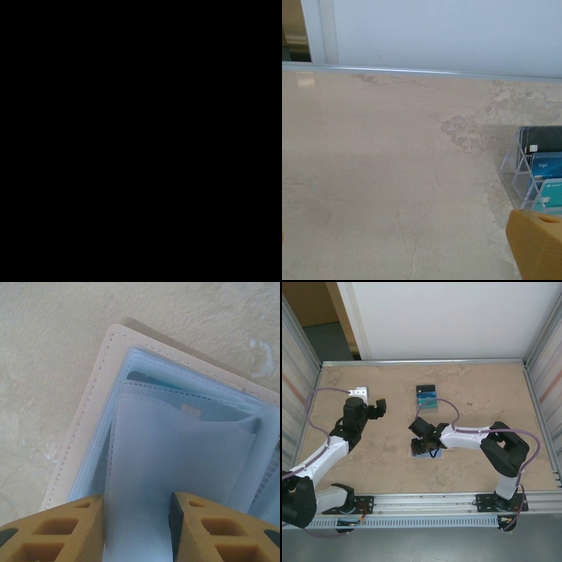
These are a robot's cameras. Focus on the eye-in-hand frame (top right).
<question>left or right of the jaws: the black card at pixel (549,139)
Tell me briefly.</question>
<answer>right</answer>
<question>Would you say the teal card at pixel (558,195) is left or right of the gripper? Tell me briefly.</question>
<answer>Right!</answer>
<question>Am I to the right of the blue card at pixel (556,166), meaning I should slide left?</question>
<answer>no</answer>
<question>Please estimate how far the black card at pixel (549,139) lies ahead of the gripper tips along its pointing axis. I need it in centimetres. Tell me briefly.</question>
<answer>Around 19.7 cm forward.</answer>
<question>Moving forward 6.2 cm along where it's aimed, does the hand stay short of the teal card at pixel (558,195)?</question>
<answer>yes</answer>
